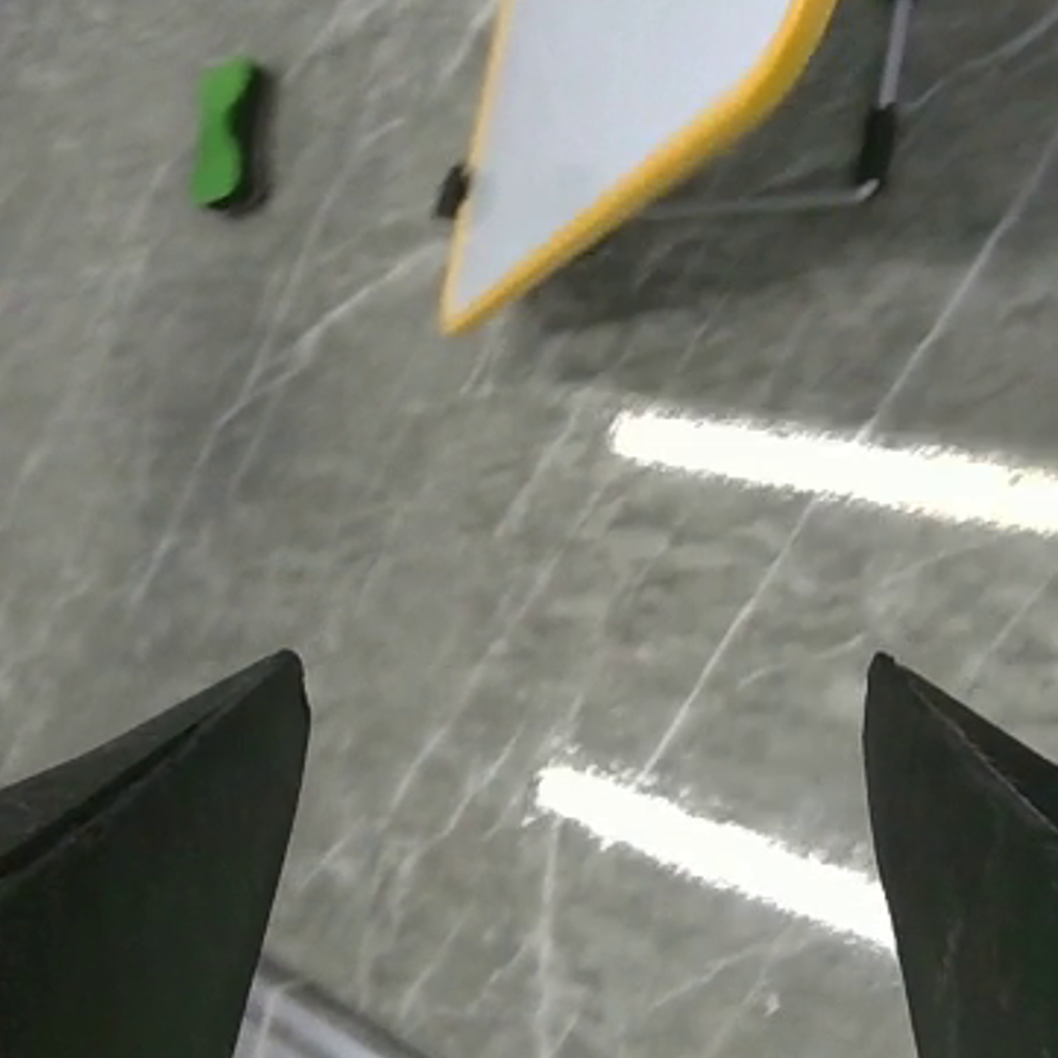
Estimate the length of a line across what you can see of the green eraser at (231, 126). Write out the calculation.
Actual size ~ 7.4 cm
Endpoints: (227, 212), (235, 60)
Size in pixels = sqrt((235 - 227)**2 + (212 - 60)**2) = 152 px
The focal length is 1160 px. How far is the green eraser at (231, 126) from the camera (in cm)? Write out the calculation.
Depth = focal length * actual size / size in pixels = 1160 * 7.4 / 152 = 56.5 cm
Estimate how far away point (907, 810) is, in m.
0.124
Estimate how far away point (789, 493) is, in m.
0.385
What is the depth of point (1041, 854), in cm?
8.5
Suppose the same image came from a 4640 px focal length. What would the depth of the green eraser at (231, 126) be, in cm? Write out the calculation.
Depth = focal length * actual size / size in pixels = 4640 * 7.4 / 152 = 225.9 cm
